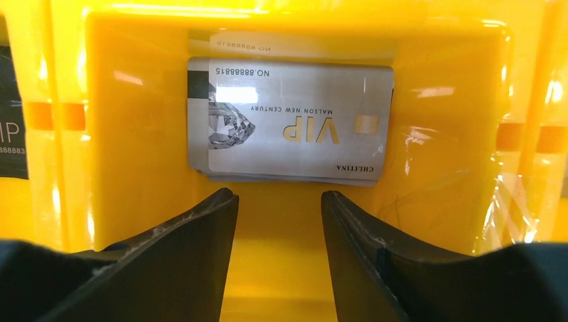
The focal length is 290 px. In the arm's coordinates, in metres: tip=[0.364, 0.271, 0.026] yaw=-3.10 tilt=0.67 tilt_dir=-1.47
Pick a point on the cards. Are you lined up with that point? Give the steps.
Cards: pixel (289, 151)
Going straight down, the gripper lands at: (277, 190)
Gap right in the picture ≈ 0.006 m
Gap up in the picture ≈ 0.024 m
Picture right, in the arm's axes = (cos(yaw), sin(yaw)) = (cos(-3.10), sin(-3.10)) = (-0.999, -0.042)
Picture up, in the arm's axes = (-sin(yaw), cos(yaw)) = (0.042, -0.999)
Move = gap right * picture right + gap up * picture up = 0.006 * (-0.999, -0.042) + 0.024 * (0.042, -0.999) = (-0.005, -0.024) m
Target = tip + move = (0.364, 0.271) + (-0.005, -0.024) = (0.359, 0.247) m
Length of the move = sqrt((-0.005)^2 + (-0.024)^2) = 0.025 m
Lined up (within 0.02 m)? 0.025 >= 0.02, so no
